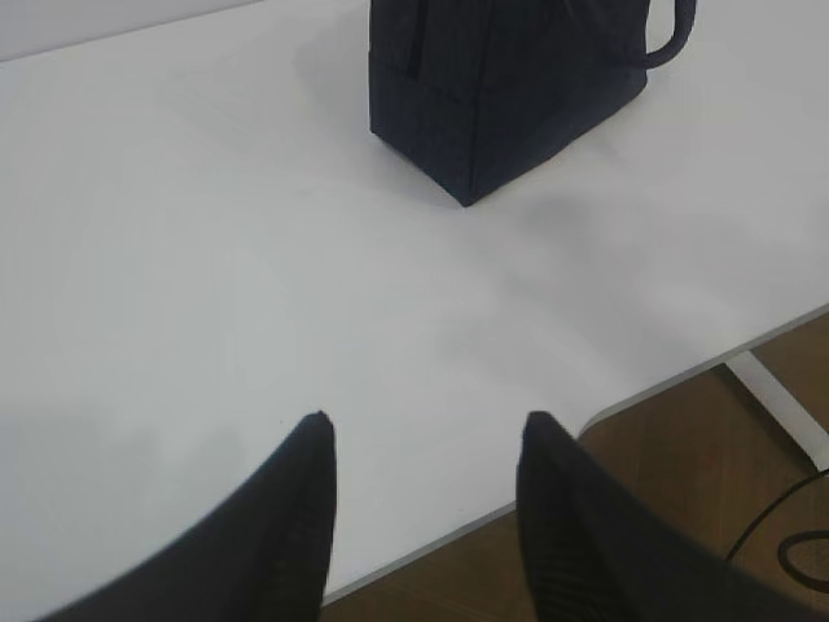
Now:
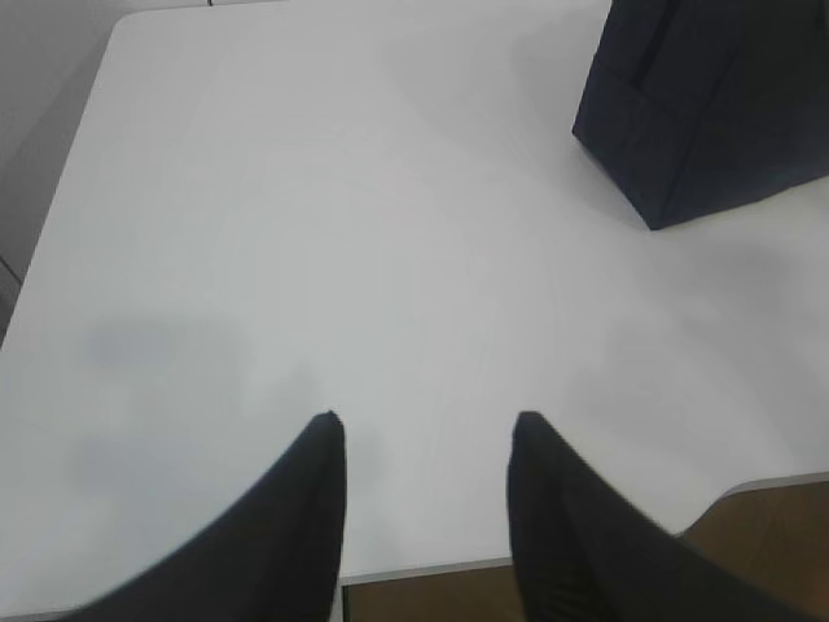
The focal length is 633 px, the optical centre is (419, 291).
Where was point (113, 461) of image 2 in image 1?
out of view
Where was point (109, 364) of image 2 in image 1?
out of view
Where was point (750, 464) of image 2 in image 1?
[600, 398]
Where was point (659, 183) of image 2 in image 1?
[460, 162]
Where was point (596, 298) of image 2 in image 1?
[432, 284]
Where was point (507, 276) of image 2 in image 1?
[343, 286]
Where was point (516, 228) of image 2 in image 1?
[340, 236]
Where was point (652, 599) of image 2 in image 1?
on the gripper
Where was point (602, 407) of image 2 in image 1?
[463, 386]
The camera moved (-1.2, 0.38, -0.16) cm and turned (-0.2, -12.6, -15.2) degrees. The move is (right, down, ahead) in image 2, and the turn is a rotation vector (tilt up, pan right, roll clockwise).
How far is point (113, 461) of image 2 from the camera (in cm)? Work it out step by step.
In image 1: out of view, so can't triangulate
Depth: about 29.7 cm
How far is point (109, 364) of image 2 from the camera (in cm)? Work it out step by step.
In image 1: out of view, so can't triangulate
Depth: about 32.8 cm
